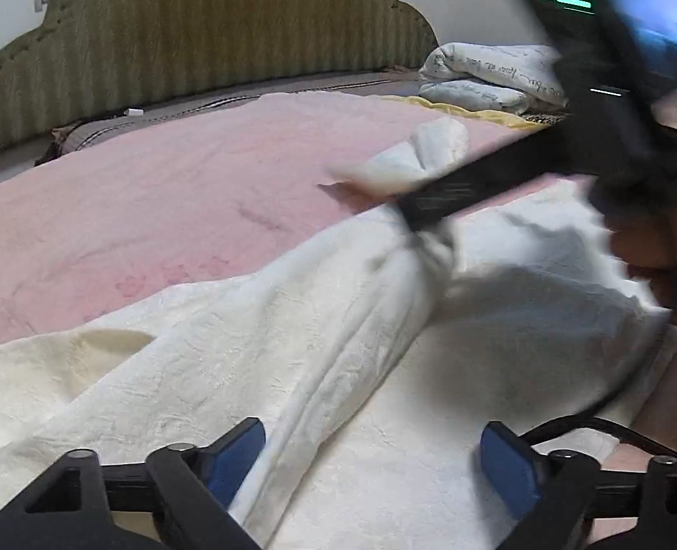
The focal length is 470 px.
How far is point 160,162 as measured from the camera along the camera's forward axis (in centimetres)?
48.8

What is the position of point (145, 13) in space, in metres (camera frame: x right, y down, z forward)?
(-0.593, -0.794, 1.165)

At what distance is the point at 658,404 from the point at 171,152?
1.759 feet

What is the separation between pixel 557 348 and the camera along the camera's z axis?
17.9 centimetres

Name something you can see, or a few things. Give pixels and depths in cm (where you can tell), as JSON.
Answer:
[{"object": "pink bedspread", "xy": [106, 202], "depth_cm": 38.9}, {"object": "black cable", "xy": [586, 419]}, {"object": "green scalloped headboard", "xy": [200, 15], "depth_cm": 127.3}]

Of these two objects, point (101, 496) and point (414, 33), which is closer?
point (101, 496)

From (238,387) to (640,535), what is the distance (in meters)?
0.13

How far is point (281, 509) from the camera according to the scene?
122mm

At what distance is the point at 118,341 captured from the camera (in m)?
0.18

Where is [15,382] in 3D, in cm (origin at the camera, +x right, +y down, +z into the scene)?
(-13.9, 4.1, 16.1)

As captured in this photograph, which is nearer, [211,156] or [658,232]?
[658,232]

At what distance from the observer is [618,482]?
0.08m

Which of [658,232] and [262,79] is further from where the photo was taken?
[262,79]

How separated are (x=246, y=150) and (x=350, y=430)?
1.346 ft

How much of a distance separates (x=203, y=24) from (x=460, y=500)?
153.1cm

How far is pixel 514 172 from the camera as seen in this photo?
171 mm

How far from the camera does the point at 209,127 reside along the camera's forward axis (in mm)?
629

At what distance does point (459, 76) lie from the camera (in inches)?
37.48
